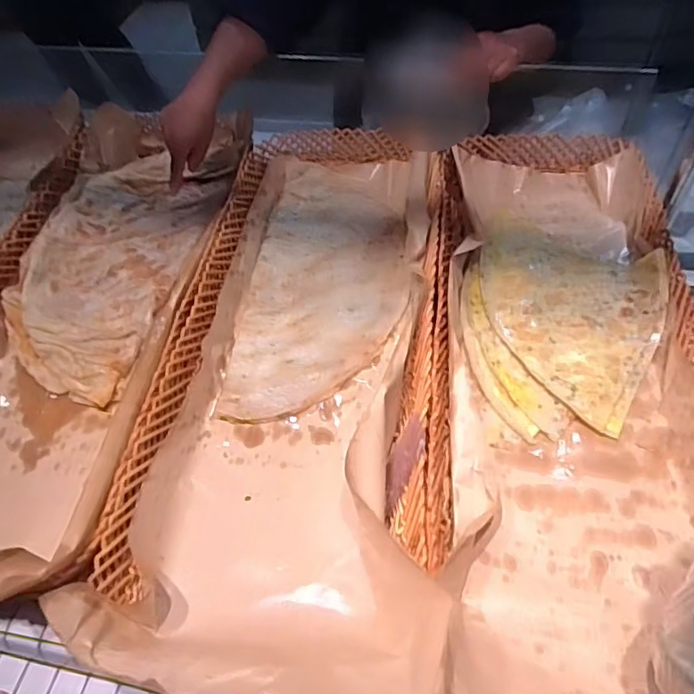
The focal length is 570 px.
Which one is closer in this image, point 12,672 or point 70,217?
point 12,672

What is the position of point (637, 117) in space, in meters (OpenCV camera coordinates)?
(0.498, -0.394, 0.968)

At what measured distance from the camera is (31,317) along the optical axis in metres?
0.722

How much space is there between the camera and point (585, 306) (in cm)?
75.2

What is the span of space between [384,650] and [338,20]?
3.253 ft

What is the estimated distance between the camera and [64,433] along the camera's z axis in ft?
2.216

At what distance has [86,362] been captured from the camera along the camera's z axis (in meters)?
0.695

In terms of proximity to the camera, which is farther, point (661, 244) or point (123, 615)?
point (661, 244)

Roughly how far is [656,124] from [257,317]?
752 millimetres

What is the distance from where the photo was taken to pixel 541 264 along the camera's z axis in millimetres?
799

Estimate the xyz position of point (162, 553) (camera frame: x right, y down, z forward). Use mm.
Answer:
(-188, 211, 576)

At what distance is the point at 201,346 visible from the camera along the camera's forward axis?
0.708 metres

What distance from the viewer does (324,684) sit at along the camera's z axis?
430 millimetres

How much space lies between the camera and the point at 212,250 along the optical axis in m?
0.760

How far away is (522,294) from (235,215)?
16.53 inches

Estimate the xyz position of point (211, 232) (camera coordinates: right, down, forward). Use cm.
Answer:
(-18.6, -15.8, 77.8)

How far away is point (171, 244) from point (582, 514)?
25.97 inches

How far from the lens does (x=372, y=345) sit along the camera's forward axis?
0.751 metres

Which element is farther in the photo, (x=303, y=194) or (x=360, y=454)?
(x=303, y=194)

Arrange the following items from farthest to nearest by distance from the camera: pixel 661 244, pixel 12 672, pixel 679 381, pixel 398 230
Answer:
pixel 398 230 → pixel 661 244 → pixel 679 381 → pixel 12 672

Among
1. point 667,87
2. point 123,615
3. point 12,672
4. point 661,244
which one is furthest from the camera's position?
point 667,87

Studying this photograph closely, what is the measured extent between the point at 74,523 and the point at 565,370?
0.565 metres
